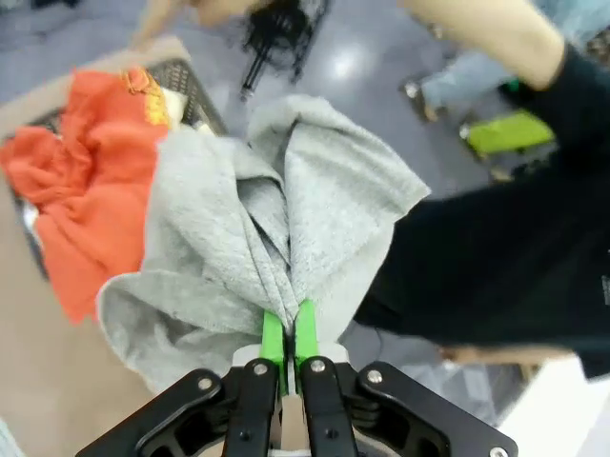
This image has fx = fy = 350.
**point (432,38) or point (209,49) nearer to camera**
Point (209,49).

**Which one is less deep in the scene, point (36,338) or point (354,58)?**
Point (36,338).

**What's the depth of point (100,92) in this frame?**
0.36 meters.

